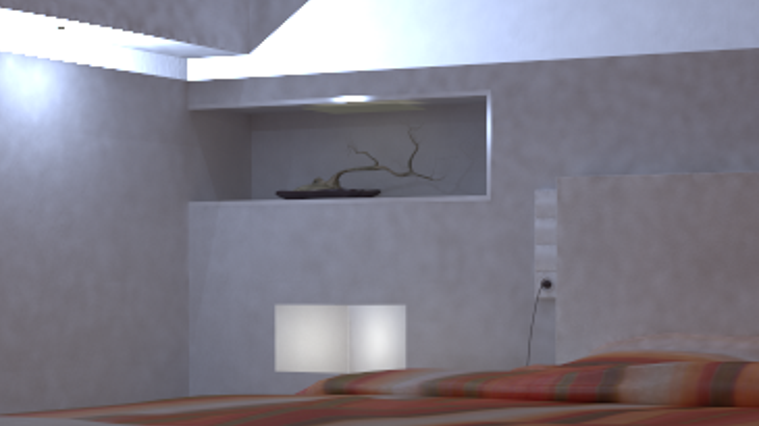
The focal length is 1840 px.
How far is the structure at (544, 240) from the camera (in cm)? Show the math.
Edges: (545, 187), (545, 293)
True size ≈ 28.0 cm
Apparent size = 293 - 187 = 106 px
Depth = focal length × true size / apparent size = 1840 × 28.0 / 106 = 486.0 cm
